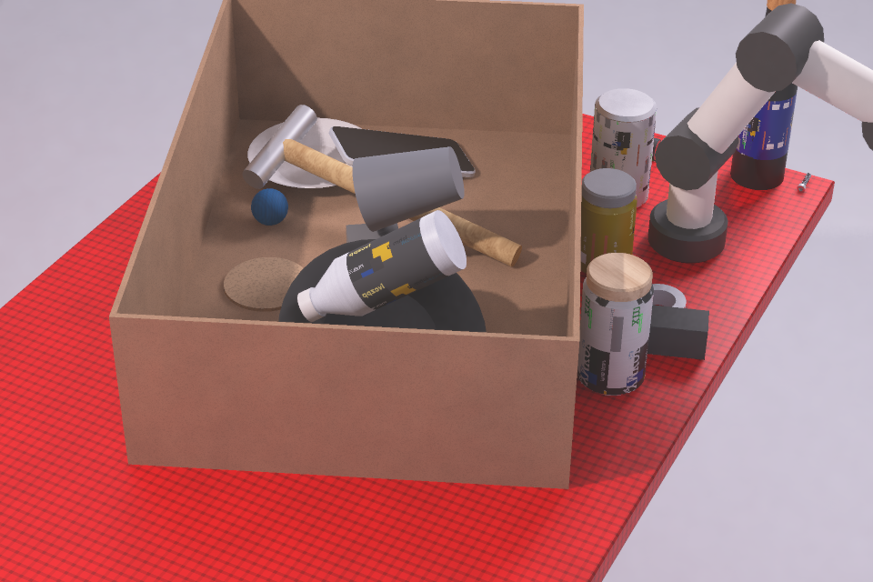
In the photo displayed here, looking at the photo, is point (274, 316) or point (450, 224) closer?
point (450, 224)

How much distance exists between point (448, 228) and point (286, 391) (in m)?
0.219

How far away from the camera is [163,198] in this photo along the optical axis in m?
1.670

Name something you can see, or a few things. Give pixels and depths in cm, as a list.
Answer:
- ball (269, 206): 187.4 cm

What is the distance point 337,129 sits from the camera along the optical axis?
77.08 inches

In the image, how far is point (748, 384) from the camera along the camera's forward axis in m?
2.837

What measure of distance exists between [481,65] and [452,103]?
0.061 metres

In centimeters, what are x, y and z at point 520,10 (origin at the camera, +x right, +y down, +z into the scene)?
(9.4, -31.2, 196.1)

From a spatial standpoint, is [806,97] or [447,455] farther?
[806,97]

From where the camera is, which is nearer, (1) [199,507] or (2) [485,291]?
(1) [199,507]

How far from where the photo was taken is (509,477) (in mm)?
1579

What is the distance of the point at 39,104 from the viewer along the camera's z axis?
350.8cm

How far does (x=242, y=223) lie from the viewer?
1904mm

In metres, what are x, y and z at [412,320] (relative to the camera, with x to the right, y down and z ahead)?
(-0.023, 0.028, 1.698)

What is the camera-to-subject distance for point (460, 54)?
200.0cm

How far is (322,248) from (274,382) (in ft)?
1.179

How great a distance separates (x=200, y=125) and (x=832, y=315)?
1483 mm

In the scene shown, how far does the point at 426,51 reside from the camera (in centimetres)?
200.1
